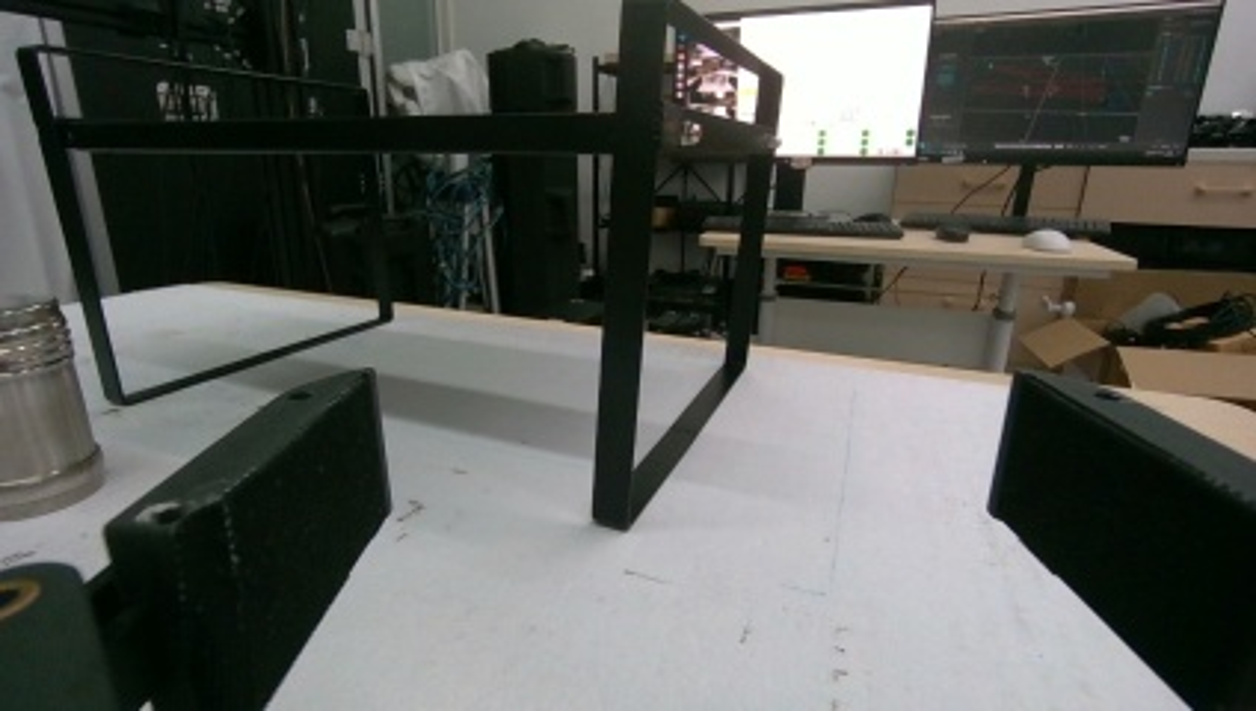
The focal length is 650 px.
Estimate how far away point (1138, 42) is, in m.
1.30
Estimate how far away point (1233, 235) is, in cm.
196.6
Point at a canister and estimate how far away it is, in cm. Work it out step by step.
Position in the image: (42, 410)
Endpoints: (51, 300), (51, 508)
Apparent size = 508 - 300 = 208 px
Actual size ≈ 8.1 cm
Distance = focal length * actual size / apparent size = 650 * 8.1 / 208 = 25.3 cm
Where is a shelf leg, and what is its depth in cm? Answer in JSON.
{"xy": [632, 268], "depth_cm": 20.9}
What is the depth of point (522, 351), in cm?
45.5
